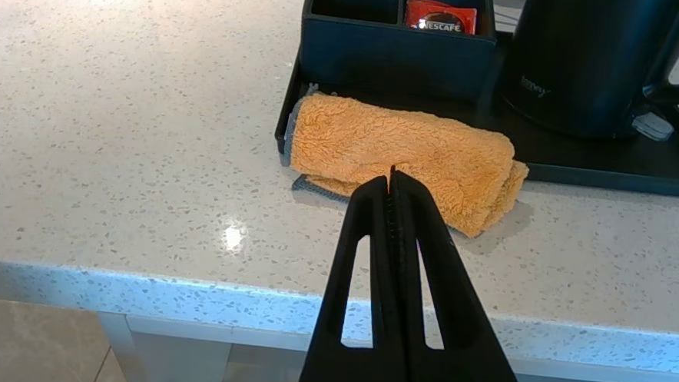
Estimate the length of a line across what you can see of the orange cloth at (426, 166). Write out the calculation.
Real size: about 15.2 cm
Opposite edges: (295, 124), (516, 195)
Apparent size = sqrt((516 - 295)^2 + (195 - 124)^2) = 232 px
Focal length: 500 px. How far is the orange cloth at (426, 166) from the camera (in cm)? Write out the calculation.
Depth = focal length * real size / apparent size = 500 * 15.2 / 232 = 32.8 cm
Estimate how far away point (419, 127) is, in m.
0.317
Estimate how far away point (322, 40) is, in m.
0.412
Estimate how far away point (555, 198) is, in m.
0.364
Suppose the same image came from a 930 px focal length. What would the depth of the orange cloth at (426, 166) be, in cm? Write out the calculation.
Depth = focal length * real size / apparent size = 930 * 15.2 / 232 = 60.9 cm
